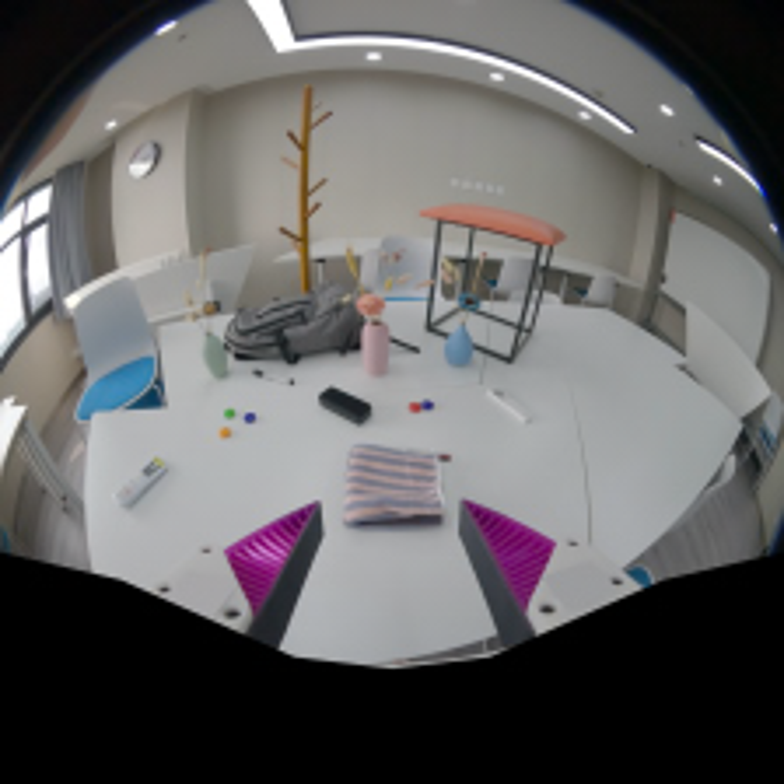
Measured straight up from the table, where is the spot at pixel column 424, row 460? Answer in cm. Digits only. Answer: 3.0
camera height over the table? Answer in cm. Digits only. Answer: 49.1
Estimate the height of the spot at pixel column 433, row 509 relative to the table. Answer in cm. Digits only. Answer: 4.6
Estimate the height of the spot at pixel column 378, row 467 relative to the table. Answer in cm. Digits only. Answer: 2.9
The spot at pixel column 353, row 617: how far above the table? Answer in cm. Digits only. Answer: 0.0
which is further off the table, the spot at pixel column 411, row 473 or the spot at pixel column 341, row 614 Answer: spot at pixel column 411, row 473
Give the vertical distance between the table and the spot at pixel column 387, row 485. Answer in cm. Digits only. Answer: 2.9
